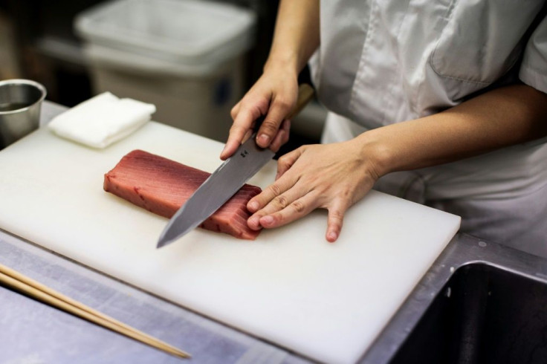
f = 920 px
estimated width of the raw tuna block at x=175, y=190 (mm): 71
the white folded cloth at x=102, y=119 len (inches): 6
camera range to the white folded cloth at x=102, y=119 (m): 1.32
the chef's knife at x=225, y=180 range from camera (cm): 120
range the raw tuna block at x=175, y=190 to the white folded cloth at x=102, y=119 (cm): 21
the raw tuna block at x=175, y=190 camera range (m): 1.18
